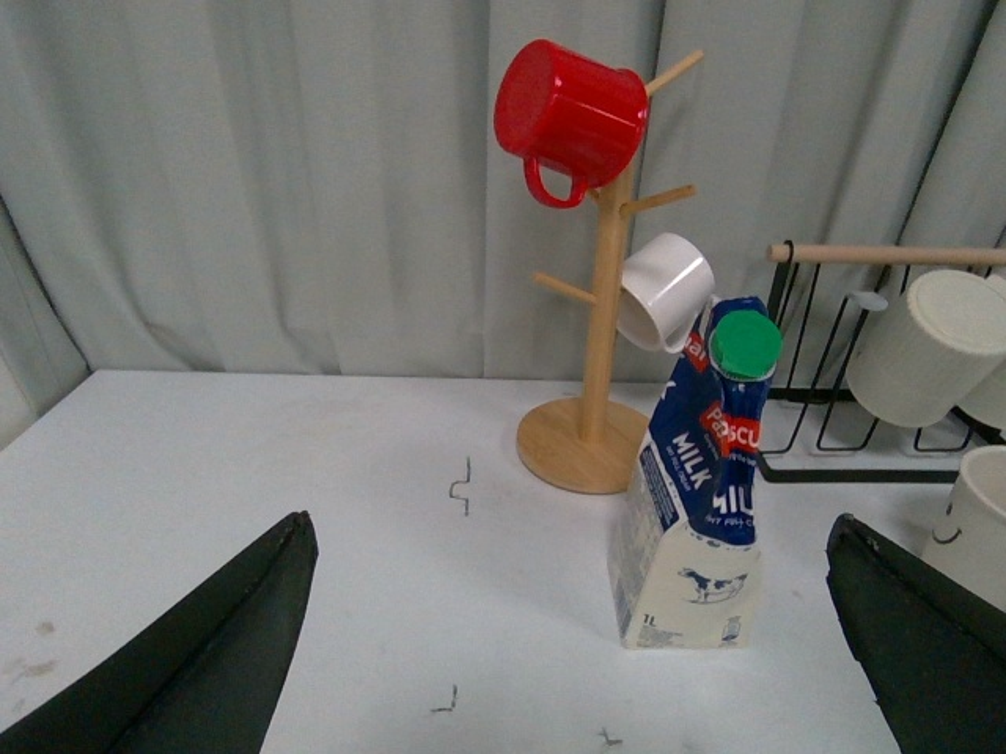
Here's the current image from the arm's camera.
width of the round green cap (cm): 3.0
